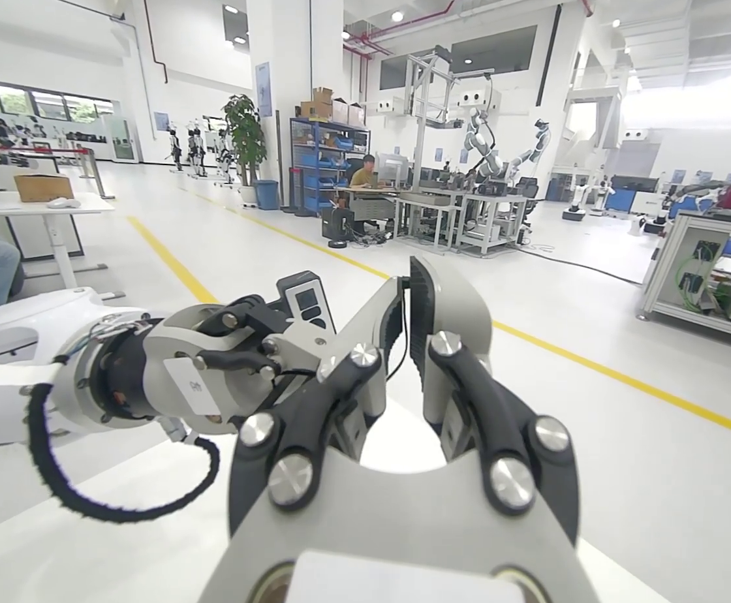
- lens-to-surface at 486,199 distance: 3.46 meters
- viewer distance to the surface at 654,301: 2.21 meters
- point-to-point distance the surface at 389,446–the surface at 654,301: 3.02 meters
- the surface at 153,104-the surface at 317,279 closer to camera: The surface at 317,279
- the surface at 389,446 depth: 0.50 meters
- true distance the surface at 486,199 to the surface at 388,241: 1.48 meters
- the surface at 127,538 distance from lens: 0.39 meters
